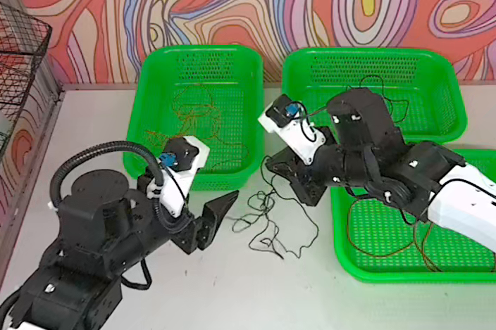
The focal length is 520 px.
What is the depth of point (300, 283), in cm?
91.9
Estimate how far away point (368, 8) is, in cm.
114.0
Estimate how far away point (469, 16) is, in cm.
115.6
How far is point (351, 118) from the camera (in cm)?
60.4
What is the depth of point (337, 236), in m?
0.876
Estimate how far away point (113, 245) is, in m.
0.532
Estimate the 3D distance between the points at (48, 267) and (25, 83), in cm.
39.5
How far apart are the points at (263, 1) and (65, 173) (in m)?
0.741
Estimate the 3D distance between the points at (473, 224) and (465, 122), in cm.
56.4
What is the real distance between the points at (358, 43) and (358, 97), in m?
0.632
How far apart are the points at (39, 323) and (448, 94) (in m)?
0.898
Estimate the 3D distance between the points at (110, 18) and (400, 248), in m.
0.779
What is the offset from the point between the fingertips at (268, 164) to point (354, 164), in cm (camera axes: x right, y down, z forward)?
11.0, -0.8, -13.4
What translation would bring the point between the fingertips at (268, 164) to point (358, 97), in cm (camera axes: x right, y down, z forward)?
11.0, -8.9, -16.7
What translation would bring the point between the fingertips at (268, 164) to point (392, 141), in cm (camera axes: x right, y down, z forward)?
15.1, -3.7, -16.3
